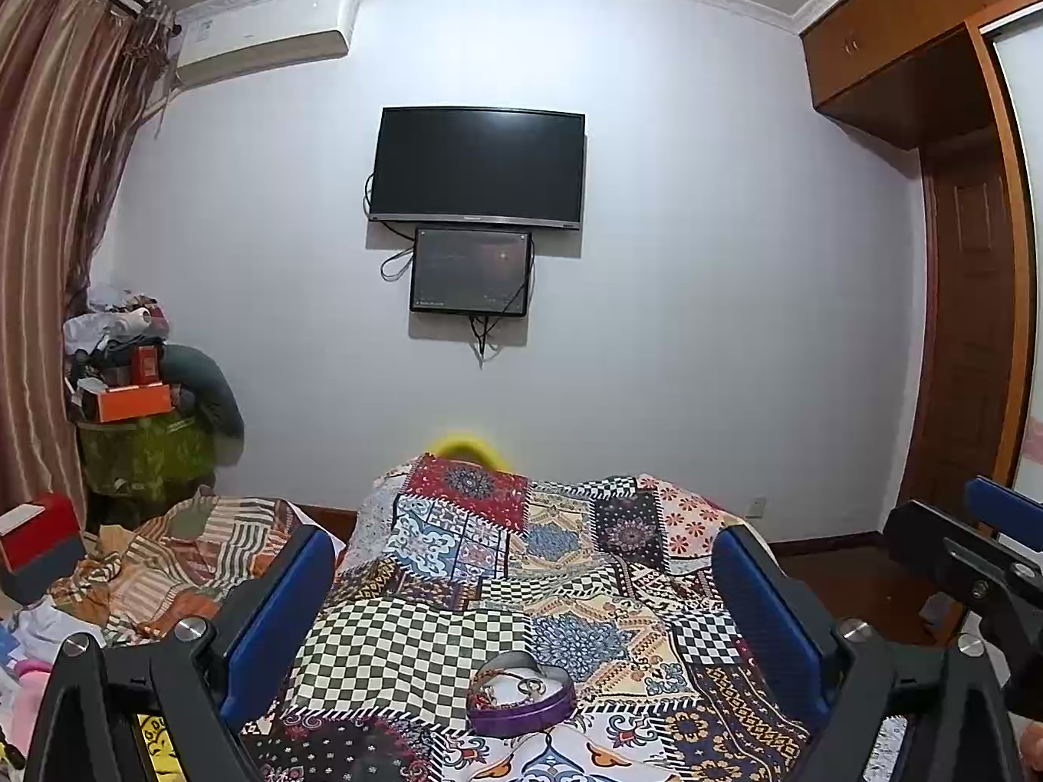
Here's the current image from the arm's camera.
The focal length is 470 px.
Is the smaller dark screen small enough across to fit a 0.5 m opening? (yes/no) Yes.
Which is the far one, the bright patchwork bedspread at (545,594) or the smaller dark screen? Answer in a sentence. Measured from the camera, the farther of the bright patchwork bedspread and the smaller dark screen is the smaller dark screen.
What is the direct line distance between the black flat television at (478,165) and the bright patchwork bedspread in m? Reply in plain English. Straight-line distance, the black flat television to the bright patchwork bedspread: 1.38 m.
